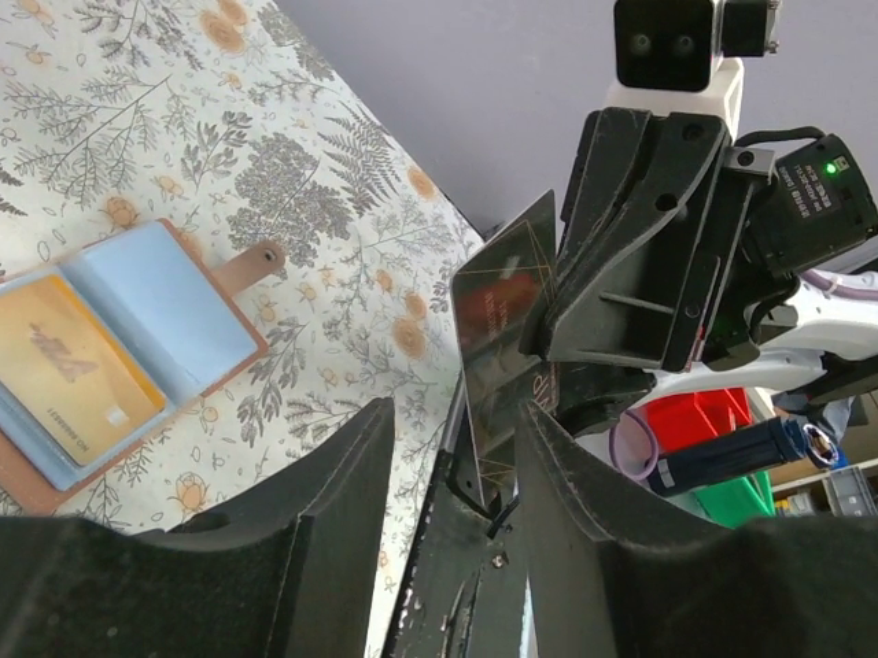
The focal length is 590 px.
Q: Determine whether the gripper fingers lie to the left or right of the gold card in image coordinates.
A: Right.
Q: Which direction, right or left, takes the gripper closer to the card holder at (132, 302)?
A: Left.
